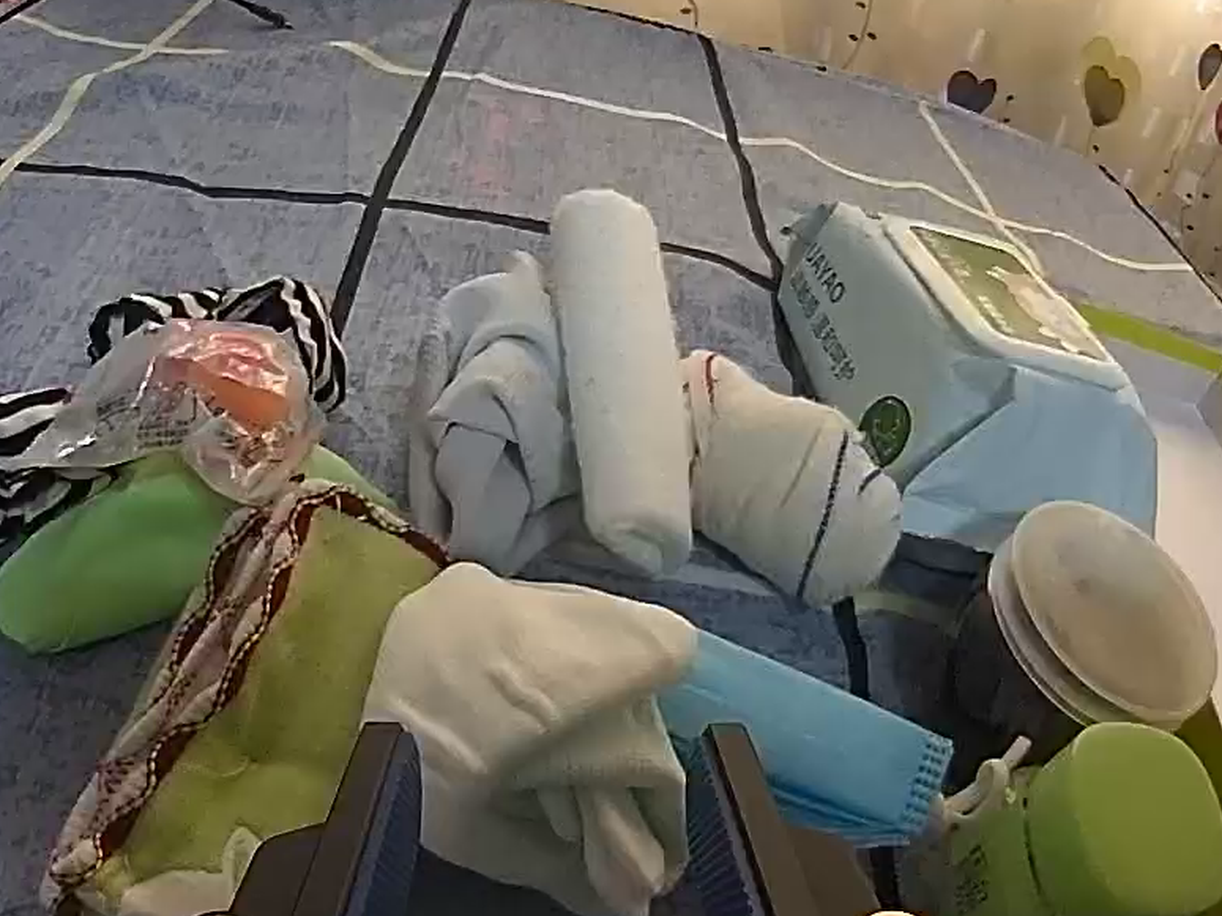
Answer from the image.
How wide is the pale bundled sock located at (790, 491), for grasping purposes, in centimetres?
=> about 6.7 cm
What's the z-distance of the pale bundled sock located at (790, 491) from the camera, in centimetres?
=> about 24.9 cm
